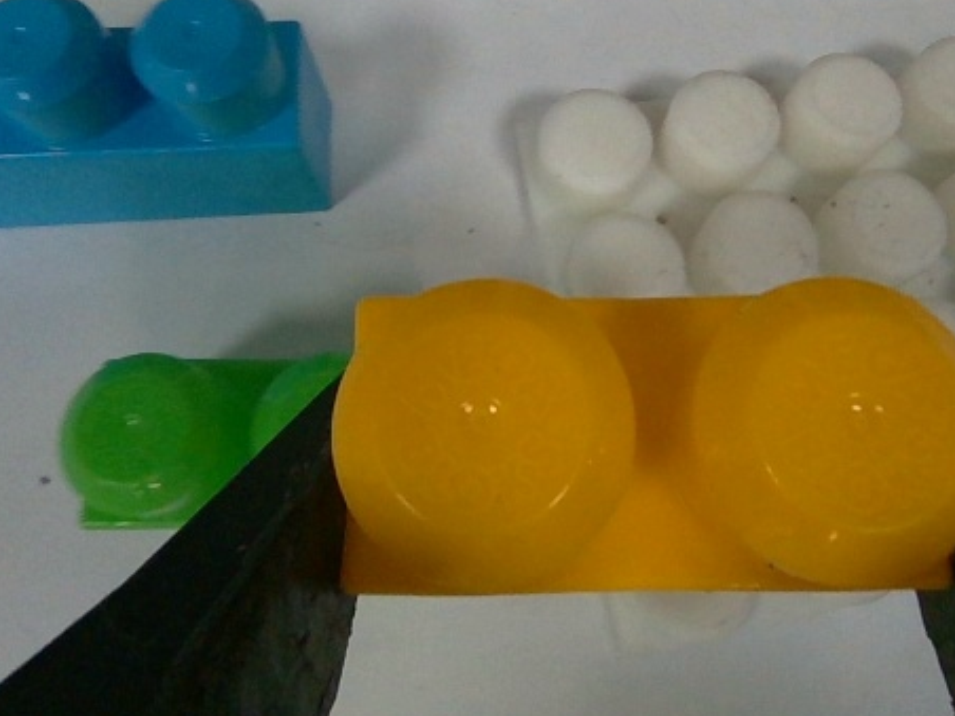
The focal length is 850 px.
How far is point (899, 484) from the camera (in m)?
0.070
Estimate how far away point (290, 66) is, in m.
0.180
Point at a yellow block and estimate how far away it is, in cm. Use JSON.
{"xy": [666, 440], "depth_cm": 8.4}
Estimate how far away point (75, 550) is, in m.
0.183
